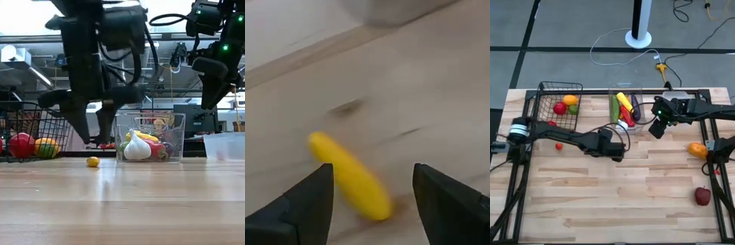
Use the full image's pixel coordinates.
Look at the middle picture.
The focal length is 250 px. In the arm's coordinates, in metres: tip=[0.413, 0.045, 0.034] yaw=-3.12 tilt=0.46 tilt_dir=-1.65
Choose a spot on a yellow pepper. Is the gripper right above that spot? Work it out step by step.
Yellow pepper: at (352, 178)
Where the gripper would land: (366, 170)
Offset right in the picture ≈ -0.009 m
Offset up in the picture ≈ -0.005 m
Picture right, in the arm's axes = (cos(yaw), sin(yaw)) = (cos(-3.12), sin(-3.12)) = (-1.000, -0.022)
Picture up, in the arm's axes = (-sin(yaw), cos(yaw)) = (0.022, -1.000)
Move = offset right × picture right + offset up × picture up = -0.009 × (-1.000, -0.022) + (-0.005) × (0.022, -1.000) = (0.009, 0.005) m
New position = tip + move = (0.413, 0.045) + (0.009, 0.005) = (0.422, 0.050) m
Length of the move = √(0.009² + 0.005²) = 0.010 m
Lined up (within 0.02 m)? 0.010 < 0.02, so yes
